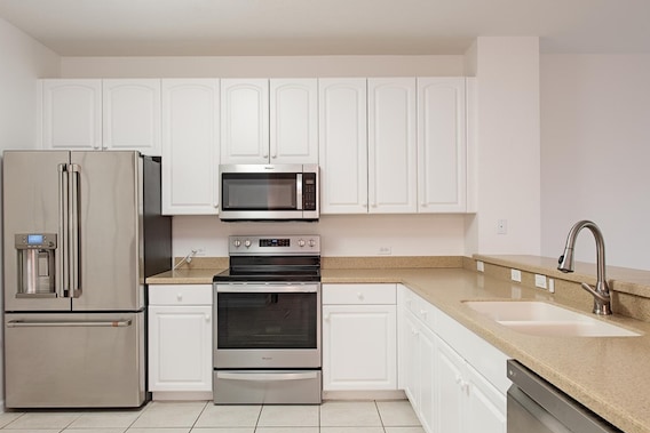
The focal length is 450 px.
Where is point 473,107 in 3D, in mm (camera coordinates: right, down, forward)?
(1062, -778, 3224)

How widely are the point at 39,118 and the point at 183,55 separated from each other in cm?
113

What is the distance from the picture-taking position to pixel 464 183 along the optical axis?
3.23m

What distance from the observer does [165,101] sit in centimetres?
319

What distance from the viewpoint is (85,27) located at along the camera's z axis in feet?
9.79

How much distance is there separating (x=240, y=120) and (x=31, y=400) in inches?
89.0

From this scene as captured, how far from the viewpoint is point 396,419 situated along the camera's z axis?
2.65 m

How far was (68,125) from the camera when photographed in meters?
3.18

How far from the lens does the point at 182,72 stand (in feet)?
11.5

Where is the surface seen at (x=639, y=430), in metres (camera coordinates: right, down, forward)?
(0.53, 0.36, 0.76)

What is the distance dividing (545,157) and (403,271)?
147 centimetres

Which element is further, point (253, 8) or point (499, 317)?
point (253, 8)

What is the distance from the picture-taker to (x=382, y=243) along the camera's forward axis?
352cm

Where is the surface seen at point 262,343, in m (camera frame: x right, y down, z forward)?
(-0.41, 0.83, 2.89)

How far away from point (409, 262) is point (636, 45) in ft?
7.75

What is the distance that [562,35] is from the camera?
10.5 feet

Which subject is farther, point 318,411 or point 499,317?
point 318,411

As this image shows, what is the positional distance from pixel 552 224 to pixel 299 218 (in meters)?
2.02

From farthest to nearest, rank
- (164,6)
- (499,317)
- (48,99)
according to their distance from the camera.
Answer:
(48,99) → (164,6) → (499,317)

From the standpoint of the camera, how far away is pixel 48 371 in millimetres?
2749

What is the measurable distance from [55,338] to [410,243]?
2548mm

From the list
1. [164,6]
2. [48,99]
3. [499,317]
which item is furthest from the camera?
[48,99]

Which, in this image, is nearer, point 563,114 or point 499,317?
point 499,317
